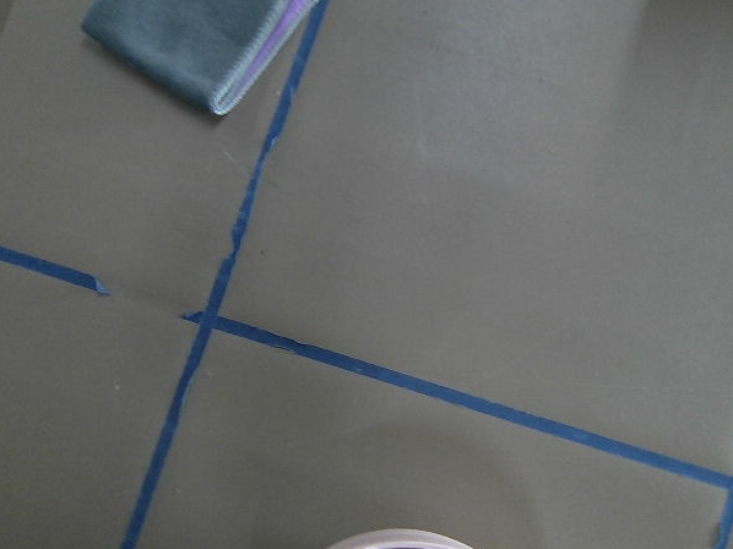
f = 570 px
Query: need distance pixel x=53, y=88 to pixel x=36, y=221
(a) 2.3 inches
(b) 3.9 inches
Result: b
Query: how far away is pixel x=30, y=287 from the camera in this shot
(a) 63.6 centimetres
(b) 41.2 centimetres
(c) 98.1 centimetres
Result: b
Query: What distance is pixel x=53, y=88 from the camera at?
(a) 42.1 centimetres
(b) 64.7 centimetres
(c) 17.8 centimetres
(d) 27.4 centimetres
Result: a
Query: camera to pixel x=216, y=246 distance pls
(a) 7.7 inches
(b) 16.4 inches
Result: b
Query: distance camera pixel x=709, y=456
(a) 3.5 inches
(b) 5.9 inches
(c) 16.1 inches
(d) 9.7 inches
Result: c
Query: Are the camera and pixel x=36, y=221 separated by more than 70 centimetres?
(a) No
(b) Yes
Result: a
